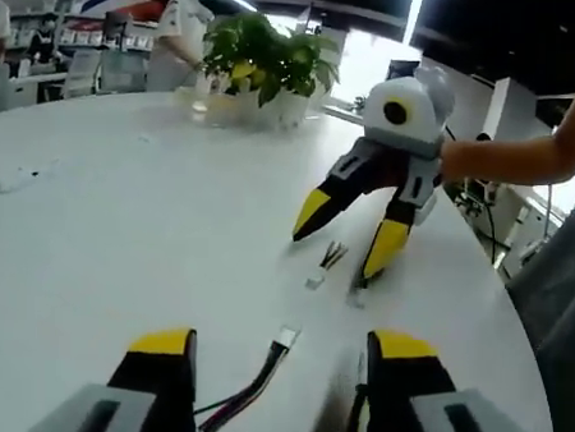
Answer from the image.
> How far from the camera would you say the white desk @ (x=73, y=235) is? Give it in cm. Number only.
16.3
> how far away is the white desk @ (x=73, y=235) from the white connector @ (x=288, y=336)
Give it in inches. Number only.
7.0
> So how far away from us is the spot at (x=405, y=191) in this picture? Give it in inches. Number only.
8.6
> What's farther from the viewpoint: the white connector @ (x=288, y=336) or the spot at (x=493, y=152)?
spot at (x=493, y=152)
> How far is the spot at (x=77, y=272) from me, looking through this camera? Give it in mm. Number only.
137
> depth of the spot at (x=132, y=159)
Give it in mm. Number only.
318
